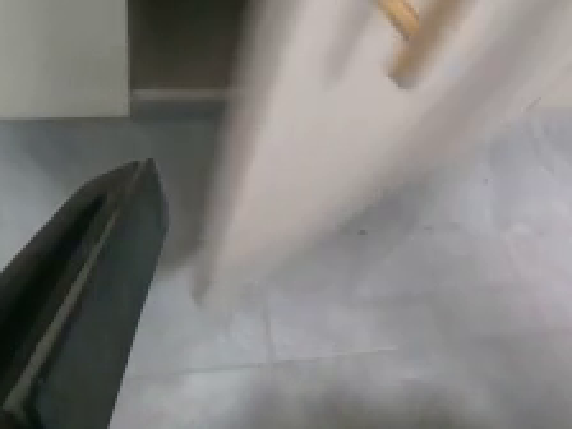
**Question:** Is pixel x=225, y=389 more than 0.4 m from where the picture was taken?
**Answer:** yes

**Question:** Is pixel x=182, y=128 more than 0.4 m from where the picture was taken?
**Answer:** yes

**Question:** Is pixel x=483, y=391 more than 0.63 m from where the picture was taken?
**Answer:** yes

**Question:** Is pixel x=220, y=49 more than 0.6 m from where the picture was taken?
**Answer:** yes

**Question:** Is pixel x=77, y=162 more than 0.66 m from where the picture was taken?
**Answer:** yes

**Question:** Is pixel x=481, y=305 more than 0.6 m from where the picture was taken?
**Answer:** yes

